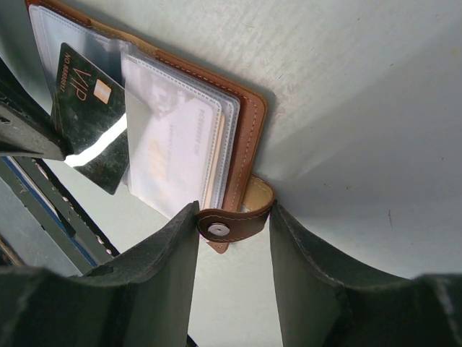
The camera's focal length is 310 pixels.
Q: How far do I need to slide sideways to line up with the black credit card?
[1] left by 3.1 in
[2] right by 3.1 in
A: 1
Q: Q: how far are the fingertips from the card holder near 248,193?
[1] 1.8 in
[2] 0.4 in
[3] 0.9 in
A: 2
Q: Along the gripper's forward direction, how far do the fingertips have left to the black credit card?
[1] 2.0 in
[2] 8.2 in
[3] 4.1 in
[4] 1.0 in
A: 1
